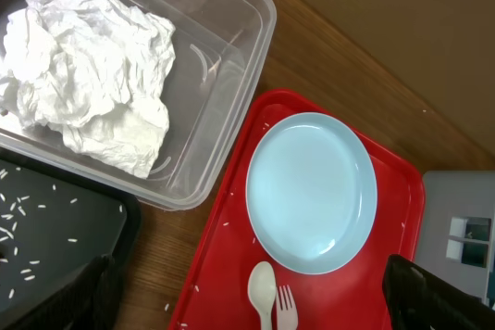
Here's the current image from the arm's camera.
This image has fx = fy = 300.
* **the red tray at x=340, y=298 height off gripper centerline, wrist view:** down: 238mm
* **TCP approach distance the pale blue plate at x=311, y=178:** 250mm
* **the black tray at x=89, y=220 L/R of the jaws:** left
